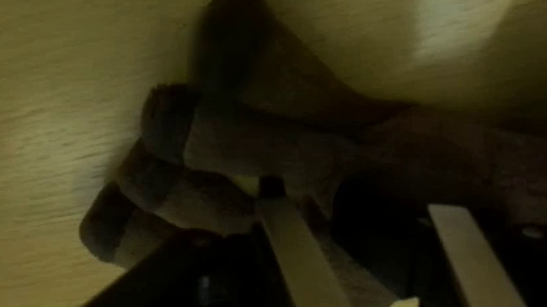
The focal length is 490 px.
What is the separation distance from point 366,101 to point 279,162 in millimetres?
42

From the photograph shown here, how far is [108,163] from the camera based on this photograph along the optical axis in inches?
7.56

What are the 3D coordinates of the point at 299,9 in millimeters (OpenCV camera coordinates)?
(8, -47, 159)

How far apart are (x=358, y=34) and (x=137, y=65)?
7.6cm

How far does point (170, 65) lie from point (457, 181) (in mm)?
99

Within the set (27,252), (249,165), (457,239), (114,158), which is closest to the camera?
(457,239)

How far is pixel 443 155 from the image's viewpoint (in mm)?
148

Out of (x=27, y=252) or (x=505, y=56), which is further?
(x=27, y=252)

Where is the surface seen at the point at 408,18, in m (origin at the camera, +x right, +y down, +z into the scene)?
(0.043, -0.044, 0.162)

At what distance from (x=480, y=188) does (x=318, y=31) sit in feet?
0.23

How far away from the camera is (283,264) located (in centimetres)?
10.3

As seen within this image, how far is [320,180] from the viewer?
150mm

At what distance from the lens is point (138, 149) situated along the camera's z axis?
17.1cm

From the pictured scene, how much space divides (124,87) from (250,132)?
5.4 cm

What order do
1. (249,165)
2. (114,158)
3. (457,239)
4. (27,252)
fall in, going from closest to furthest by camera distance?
(457,239)
(249,165)
(114,158)
(27,252)

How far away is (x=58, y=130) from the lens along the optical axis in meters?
0.18

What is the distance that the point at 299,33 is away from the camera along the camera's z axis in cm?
16.3

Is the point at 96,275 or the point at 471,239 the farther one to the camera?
the point at 96,275

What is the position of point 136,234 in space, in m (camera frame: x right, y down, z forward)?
(-0.048, 0.028, 0.168)

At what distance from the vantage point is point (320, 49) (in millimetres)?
167

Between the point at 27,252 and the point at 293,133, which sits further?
the point at 27,252

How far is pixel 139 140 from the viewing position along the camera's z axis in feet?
0.57

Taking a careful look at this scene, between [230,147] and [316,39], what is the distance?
0.05 meters
